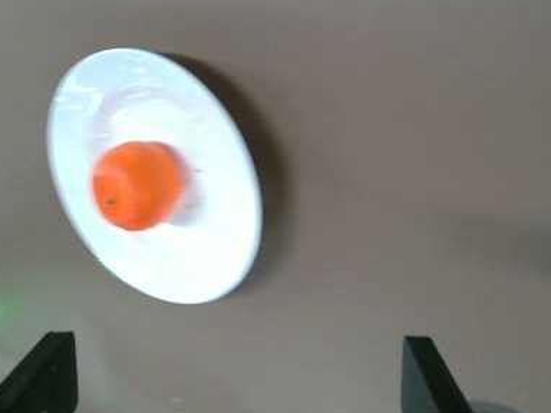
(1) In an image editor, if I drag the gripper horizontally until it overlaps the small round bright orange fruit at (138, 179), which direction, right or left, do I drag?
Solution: left
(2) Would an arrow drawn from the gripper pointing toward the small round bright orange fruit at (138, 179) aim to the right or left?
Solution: left
